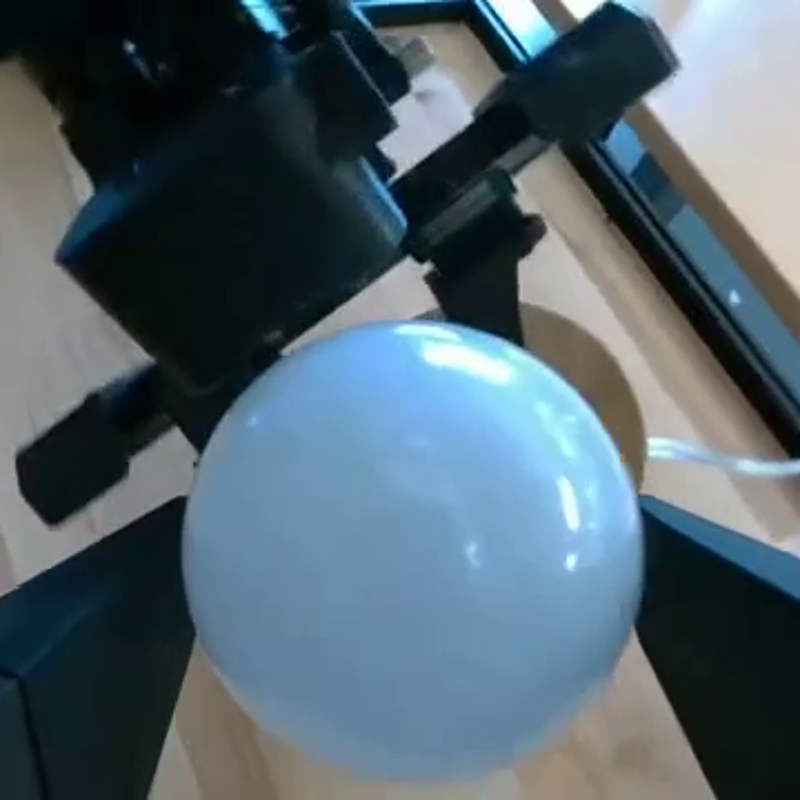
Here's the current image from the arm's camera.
Is the white lightbulb within a radius of 5.1 cm around the gripper fingertips? Return a boolean.
Answer:
true
